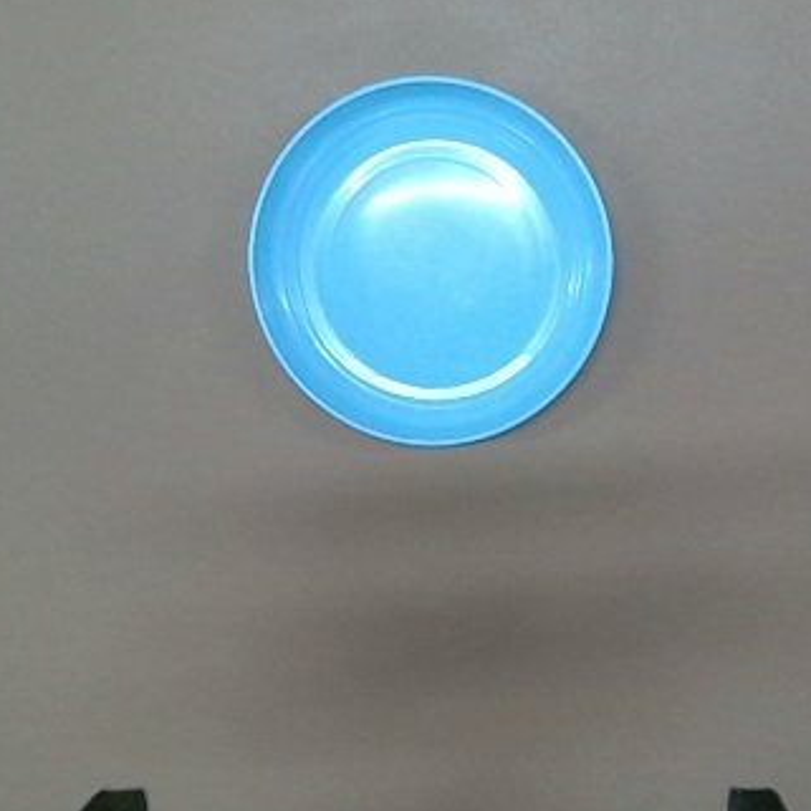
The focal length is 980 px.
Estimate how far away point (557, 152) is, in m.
0.521
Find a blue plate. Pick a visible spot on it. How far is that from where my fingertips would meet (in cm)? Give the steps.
Where the fingertips would meet: at (441, 810), depth ≈ 16.4 cm
Blue plate: at (430, 241), depth ≈ 54.4 cm
Ahead = object depth − fingertip depth = 54.4 − 16.4 = 38.0 cm
Right of the fingertips ≈ -3.0 cm
Down from the fingertips ≈ -17.3 cm
Total distance = √(ahead² + right² + down²) = √(38.0² + (-3.0)² + (-17.3)²) = 41.9 cm
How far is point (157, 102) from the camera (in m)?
0.538
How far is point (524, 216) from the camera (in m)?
0.540
